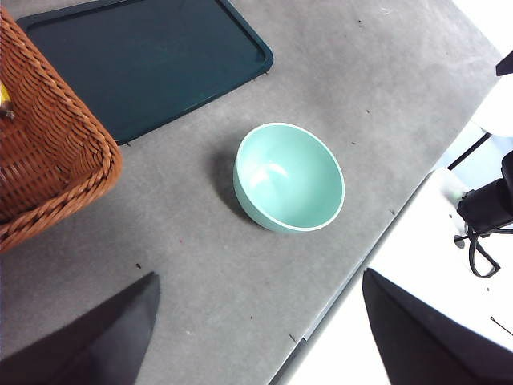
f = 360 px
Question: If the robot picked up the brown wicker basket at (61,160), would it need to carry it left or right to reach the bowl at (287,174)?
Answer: right

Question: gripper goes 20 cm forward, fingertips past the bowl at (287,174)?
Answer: no

